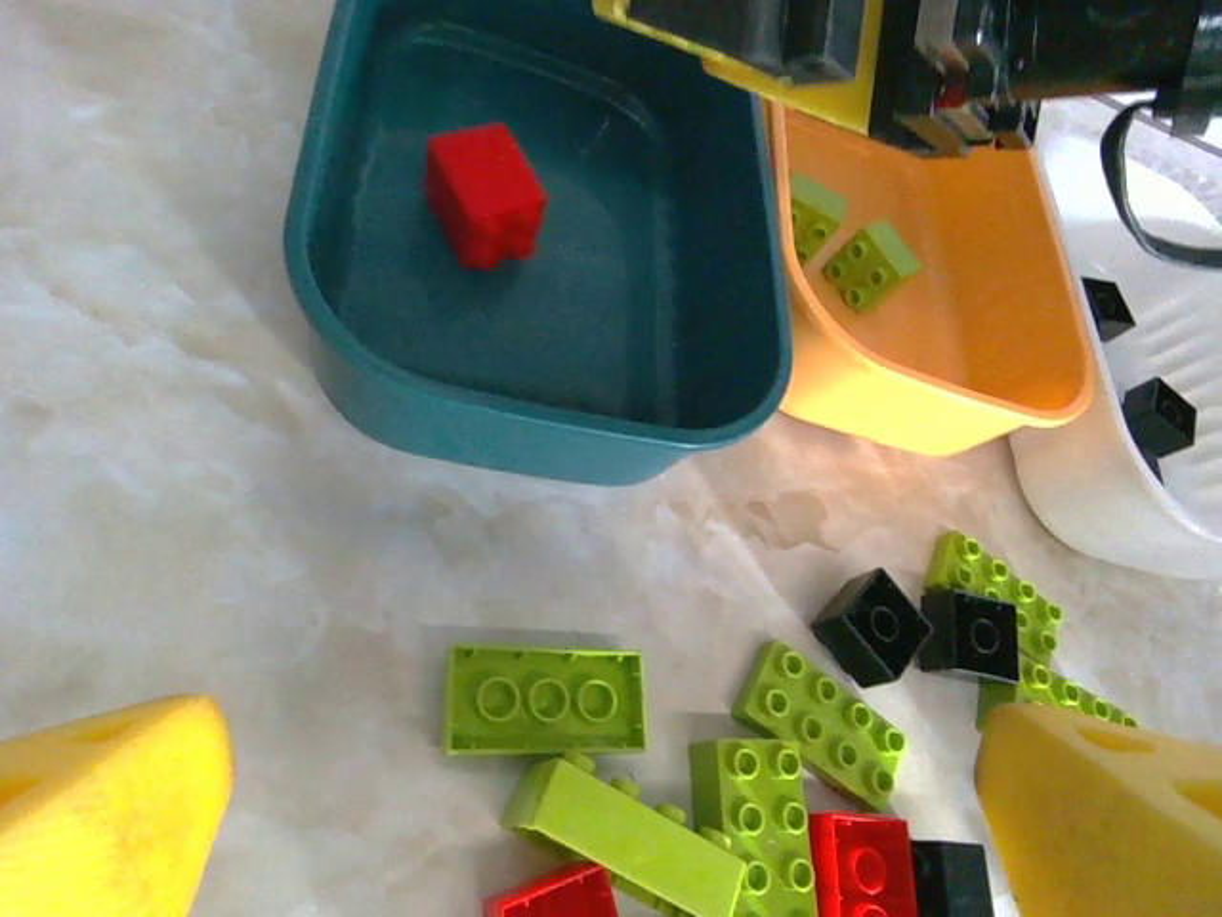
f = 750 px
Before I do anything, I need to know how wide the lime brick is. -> 32 mm
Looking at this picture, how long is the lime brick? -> 63 mm
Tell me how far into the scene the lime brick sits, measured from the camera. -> 234 mm
